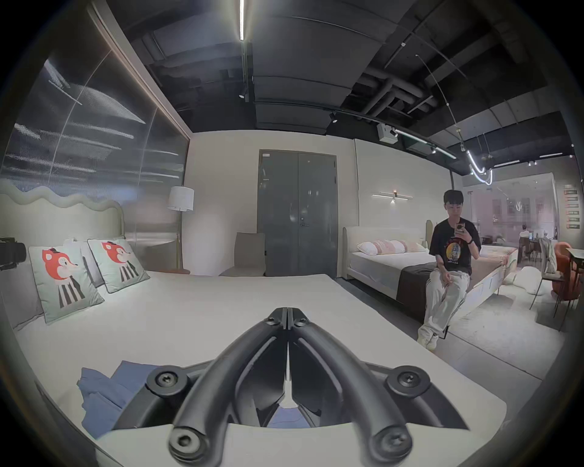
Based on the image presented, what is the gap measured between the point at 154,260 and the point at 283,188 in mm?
2292

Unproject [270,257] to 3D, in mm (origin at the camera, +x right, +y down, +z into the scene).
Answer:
(-359, 394, 2904)

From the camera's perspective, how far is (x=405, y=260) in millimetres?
1956

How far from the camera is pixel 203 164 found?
8.808ft

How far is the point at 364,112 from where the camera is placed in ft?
9.203

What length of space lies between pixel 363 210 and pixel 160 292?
10.709ft

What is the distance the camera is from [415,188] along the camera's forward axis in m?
3.321

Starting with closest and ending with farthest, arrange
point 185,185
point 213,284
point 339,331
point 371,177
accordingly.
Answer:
1. point 339,331
2. point 213,284
3. point 185,185
4. point 371,177

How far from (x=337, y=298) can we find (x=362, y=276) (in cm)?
169.0

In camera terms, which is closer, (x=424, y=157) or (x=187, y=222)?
(x=187, y=222)

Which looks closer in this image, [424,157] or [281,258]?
[281,258]

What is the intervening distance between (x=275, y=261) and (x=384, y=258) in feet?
5.699

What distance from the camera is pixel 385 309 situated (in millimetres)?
1624

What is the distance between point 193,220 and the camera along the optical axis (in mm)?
2666

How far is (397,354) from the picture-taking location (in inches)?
15.11

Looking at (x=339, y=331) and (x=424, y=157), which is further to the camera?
(x=424, y=157)

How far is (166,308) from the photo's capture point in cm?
63.3

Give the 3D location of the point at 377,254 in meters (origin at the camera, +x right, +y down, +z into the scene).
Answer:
(1.344, 0.313, 2.507)

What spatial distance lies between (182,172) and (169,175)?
0.488 meters

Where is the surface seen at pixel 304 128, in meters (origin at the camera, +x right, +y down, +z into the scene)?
(0.227, -1.963, 2.806)

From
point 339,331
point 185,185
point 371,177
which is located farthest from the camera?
point 371,177

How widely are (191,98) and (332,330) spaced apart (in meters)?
4.391

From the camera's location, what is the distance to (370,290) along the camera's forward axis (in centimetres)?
223.8
